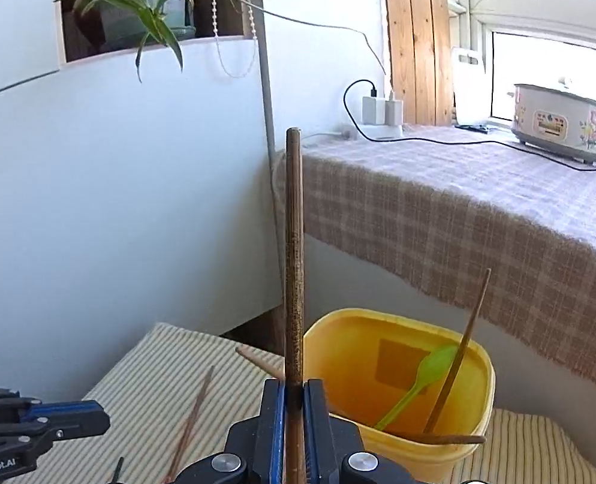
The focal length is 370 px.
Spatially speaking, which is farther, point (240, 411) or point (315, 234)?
point (315, 234)

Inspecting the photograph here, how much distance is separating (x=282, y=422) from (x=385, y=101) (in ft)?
2.169

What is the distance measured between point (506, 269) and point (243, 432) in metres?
0.348

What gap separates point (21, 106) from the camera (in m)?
0.344

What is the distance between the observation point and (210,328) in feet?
2.134

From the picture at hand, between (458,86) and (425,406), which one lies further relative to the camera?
(458,86)

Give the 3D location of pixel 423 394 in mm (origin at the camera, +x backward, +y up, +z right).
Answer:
(-283, -127, 109)

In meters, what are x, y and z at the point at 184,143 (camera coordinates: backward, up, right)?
(-0.515, 0.149, -0.165)

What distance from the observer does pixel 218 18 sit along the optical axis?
52.6 centimetres

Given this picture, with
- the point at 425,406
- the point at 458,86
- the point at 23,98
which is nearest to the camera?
the point at 425,406

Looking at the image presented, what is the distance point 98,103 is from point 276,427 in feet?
1.570

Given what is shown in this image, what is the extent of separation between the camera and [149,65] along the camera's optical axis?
0.439 metres

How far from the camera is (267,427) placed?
0.272 ft

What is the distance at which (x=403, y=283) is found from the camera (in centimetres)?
46.8

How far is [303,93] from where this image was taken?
0.606 m

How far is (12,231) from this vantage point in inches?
15.04

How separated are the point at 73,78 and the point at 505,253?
54.8cm

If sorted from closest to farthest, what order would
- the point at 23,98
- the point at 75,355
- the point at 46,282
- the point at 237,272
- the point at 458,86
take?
the point at 23,98, the point at 46,282, the point at 75,355, the point at 237,272, the point at 458,86

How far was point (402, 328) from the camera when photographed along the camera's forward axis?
10.82 inches

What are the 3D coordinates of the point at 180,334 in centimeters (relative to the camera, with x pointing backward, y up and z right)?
(-47.7, -12.4, -16.1)

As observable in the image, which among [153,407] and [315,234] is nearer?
[153,407]

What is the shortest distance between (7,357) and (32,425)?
0.392 m

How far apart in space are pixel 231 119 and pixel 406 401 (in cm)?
46.7
